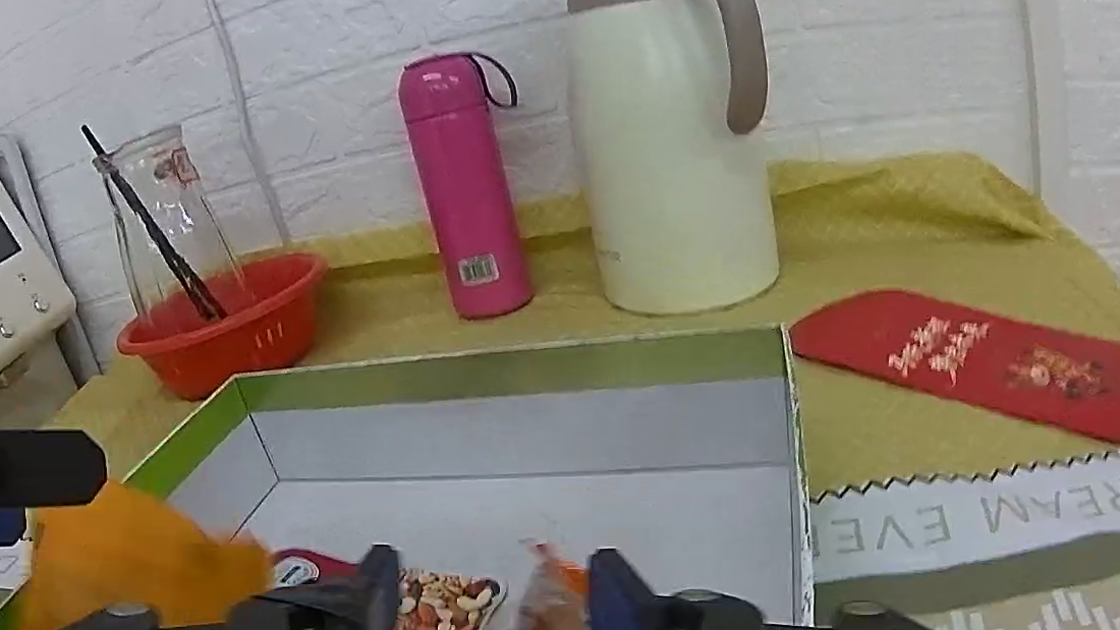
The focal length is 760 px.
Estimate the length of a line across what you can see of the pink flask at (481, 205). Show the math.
Actual size ≈ 19.7 cm
Edges: (448, 55), (505, 312)
Size in pixels = √((505 - 448)² + (312 - 55)²) = 263 px
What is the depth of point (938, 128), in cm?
50.8
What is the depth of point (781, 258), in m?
0.541
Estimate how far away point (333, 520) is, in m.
0.369
